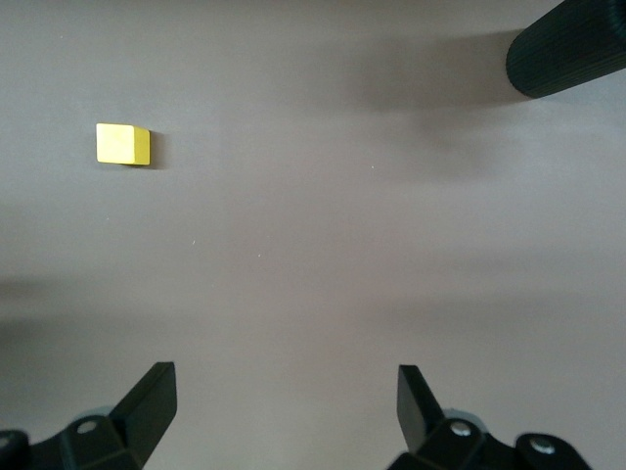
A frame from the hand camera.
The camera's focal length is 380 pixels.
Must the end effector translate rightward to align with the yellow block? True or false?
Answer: False.
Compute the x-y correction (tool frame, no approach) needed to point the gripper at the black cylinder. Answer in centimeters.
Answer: 26.6 centimetres right; 22.0 centimetres up.
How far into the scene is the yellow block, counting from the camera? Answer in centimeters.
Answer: About 48.5 centimetres.
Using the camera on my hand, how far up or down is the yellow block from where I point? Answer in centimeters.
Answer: 14.3 centimetres up.
